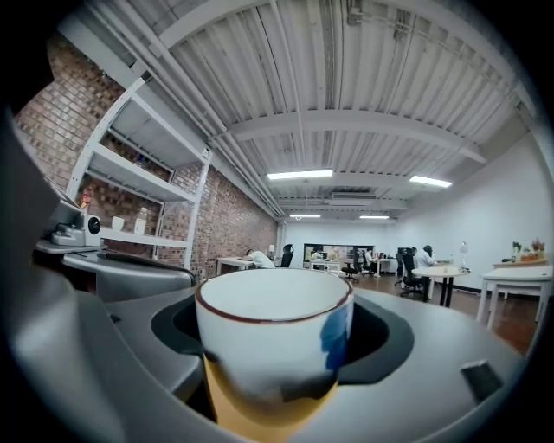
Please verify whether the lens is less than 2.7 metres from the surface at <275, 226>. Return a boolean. false
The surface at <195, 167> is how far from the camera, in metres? Maybe 1.60 metres.
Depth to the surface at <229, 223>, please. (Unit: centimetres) The camera is 251 centimetres from the surface at <229, 223>.
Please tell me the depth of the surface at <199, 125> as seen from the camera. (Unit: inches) That's 51 inches.
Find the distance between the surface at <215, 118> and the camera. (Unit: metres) Close to 1.24 metres.
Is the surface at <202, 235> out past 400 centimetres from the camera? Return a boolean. false
